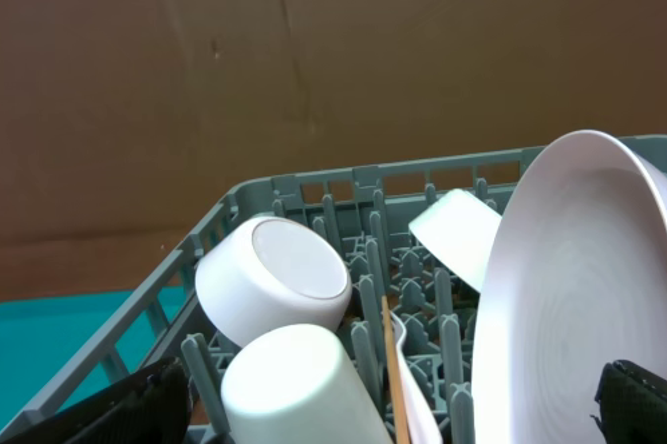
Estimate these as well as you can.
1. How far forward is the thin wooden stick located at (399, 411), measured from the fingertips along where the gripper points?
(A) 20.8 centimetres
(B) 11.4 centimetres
(B) 11.4 centimetres
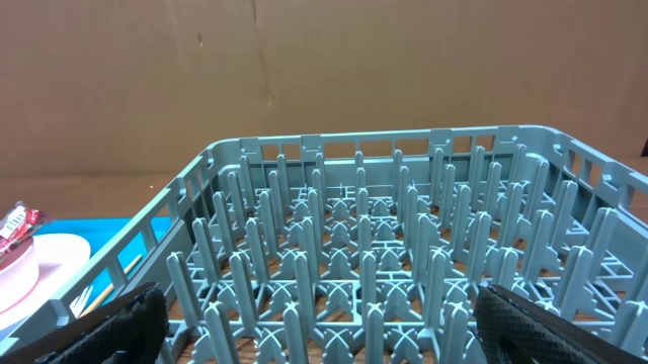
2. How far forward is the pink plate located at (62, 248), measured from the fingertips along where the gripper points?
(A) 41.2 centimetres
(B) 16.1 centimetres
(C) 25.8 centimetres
(C) 25.8 centimetres
